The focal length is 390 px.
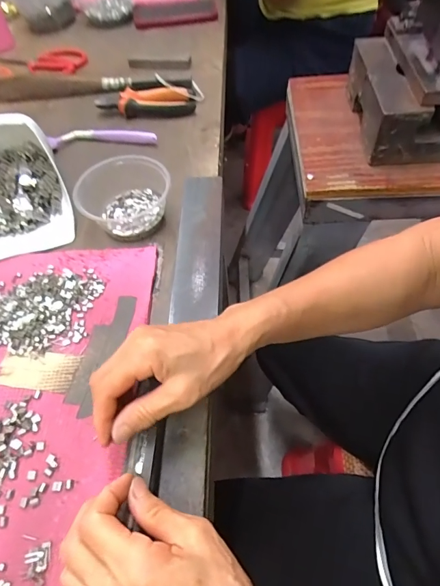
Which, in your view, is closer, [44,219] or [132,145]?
[44,219]

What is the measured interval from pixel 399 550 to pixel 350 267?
26.3cm

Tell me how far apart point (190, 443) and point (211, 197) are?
11.26 inches

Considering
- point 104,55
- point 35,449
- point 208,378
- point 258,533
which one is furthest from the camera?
point 104,55

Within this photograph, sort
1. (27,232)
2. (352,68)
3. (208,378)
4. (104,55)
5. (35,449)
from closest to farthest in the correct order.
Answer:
(208,378), (35,449), (27,232), (352,68), (104,55)

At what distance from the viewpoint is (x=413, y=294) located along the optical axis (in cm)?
35.0

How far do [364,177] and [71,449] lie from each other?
19.12 inches

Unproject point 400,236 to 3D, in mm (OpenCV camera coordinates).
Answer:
(170, -53, 363)

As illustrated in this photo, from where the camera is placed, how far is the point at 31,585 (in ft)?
0.882

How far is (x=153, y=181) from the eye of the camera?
0.469 meters

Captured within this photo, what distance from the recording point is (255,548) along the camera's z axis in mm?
411

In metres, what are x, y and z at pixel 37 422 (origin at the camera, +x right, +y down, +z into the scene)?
(-0.156, 0.111, 0.331)

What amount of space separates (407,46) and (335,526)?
2.107ft

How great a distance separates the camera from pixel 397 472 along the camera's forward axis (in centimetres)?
39.0

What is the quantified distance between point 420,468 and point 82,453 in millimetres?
300

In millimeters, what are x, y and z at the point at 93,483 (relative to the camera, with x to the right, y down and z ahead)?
(-99, 149, 302)

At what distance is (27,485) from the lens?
30.3 centimetres

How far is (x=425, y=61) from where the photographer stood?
1.810ft

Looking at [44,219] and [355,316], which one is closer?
[355,316]

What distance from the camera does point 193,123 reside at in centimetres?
58.6

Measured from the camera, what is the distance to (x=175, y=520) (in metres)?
0.246

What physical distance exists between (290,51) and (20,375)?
116.8 cm

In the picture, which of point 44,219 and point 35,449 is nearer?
point 35,449
